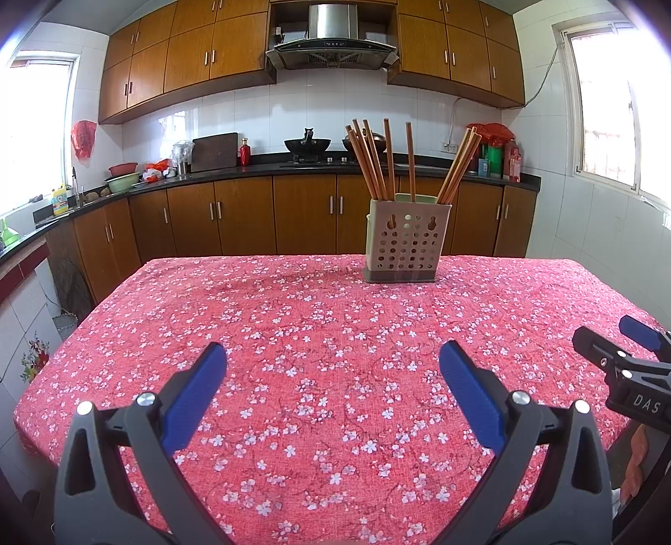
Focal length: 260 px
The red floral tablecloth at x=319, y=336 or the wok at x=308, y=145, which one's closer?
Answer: red floral tablecloth
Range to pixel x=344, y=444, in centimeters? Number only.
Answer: 18.0
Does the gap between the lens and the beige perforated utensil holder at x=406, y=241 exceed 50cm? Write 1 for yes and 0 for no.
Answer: 0
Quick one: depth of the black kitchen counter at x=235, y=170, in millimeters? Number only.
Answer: 1533
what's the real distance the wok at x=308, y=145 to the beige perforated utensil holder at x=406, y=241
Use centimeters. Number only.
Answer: 135.6
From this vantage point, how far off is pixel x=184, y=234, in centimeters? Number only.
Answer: 153.5
